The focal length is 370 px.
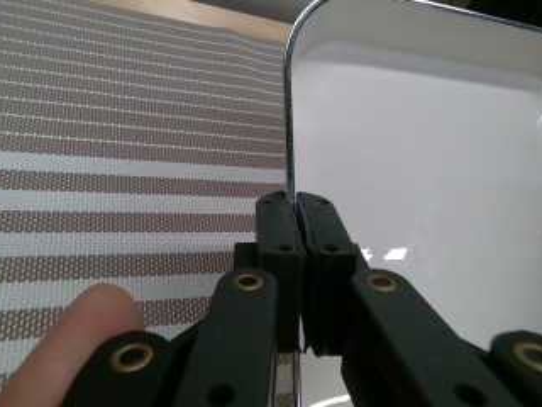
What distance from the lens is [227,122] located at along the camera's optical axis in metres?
0.24

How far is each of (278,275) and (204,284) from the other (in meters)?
0.10

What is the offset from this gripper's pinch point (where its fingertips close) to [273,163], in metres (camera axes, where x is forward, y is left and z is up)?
(0.124, 0.004, 0.033)

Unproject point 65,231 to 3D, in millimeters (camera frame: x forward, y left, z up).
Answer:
(162, 93, -13)

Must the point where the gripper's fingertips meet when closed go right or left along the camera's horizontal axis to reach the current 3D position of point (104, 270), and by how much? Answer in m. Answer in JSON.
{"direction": "left", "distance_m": 0.079}

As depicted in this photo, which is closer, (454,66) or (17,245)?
(17,245)

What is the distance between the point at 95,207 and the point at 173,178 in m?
0.04

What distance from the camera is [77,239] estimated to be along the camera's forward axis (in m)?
0.16

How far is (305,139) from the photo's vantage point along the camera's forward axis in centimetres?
14.5

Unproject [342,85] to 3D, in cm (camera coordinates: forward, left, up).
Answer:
(16.1, -3.1, 5.1)

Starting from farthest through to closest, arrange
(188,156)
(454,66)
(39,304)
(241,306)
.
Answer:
(188,156) → (454,66) → (39,304) → (241,306)

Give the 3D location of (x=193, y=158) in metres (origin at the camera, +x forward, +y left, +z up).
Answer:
(0.215, 0.045, 0.026)

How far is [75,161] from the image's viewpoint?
0.18m

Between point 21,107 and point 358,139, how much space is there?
17.5 centimetres

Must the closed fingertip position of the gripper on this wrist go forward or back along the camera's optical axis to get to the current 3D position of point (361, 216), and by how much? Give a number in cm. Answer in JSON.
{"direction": "forward", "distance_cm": 2.5}

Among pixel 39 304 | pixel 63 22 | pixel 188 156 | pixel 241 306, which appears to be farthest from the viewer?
pixel 63 22

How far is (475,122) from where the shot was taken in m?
0.17

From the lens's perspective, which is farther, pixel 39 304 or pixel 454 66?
pixel 454 66

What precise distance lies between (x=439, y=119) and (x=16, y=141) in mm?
204

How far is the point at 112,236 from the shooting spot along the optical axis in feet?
0.55

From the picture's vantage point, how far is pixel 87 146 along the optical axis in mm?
192

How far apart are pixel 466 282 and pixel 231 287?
10.9 centimetres

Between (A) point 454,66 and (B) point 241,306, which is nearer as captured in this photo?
(B) point 241,306

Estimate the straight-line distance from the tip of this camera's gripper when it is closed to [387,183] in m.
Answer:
0.06

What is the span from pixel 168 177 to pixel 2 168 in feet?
0.25

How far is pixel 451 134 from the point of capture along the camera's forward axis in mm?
168

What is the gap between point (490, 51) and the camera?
0.550 ft
